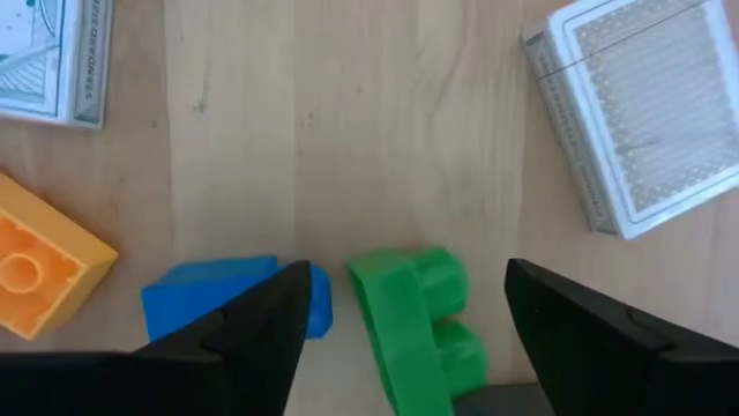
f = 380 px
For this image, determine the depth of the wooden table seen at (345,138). 0.148 m
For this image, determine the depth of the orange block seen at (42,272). 0.120 m
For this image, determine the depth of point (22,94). 0.117 m
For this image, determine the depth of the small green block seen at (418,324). 0.126 m
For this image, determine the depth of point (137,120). 0.138 m
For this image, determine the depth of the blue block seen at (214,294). 0.118 m
